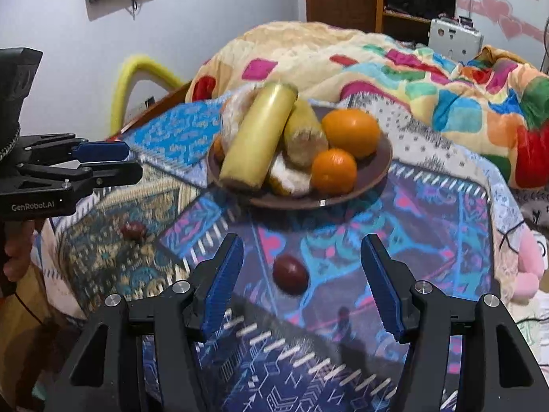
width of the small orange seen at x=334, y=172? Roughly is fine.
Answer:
3 cm
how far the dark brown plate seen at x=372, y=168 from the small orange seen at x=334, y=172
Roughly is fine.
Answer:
6 cm
